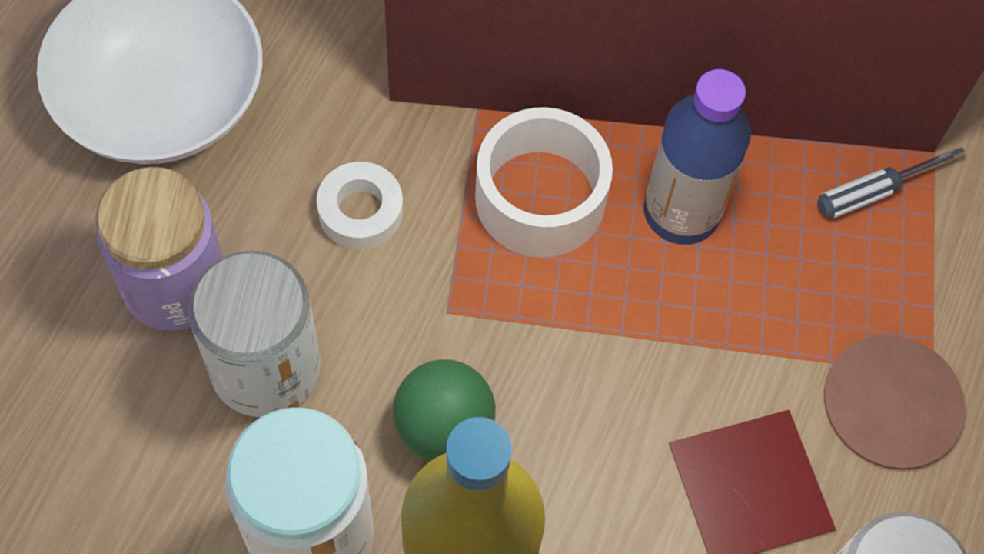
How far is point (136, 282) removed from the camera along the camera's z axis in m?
0.973

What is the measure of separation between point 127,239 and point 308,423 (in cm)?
17.9

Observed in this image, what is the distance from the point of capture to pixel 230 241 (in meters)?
1.078

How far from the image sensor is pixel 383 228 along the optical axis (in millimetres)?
1065

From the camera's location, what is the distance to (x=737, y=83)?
0.955m

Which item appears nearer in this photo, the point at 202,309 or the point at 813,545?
the point at 202,309

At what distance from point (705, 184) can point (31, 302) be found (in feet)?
1.518

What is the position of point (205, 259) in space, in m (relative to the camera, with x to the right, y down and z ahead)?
(-0.183, -0.011, 0.985)

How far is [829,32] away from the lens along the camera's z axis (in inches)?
39.44

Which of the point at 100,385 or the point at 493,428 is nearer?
the point at 493,428

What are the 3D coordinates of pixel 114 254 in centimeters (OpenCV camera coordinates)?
(-23.3, -1.4, 95.4)

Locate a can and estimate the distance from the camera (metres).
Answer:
(255, 332), 0.932 metres

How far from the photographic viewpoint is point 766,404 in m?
1.042

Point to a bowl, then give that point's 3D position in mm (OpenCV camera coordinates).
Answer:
(149, 75), at (-250, -148, 1127)

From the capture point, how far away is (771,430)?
1.031 m

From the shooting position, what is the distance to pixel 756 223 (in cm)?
109.7

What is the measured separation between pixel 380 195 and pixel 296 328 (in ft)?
0.582

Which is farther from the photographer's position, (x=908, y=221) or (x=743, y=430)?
(x=908, y=221)

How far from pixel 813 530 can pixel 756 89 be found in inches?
11.96
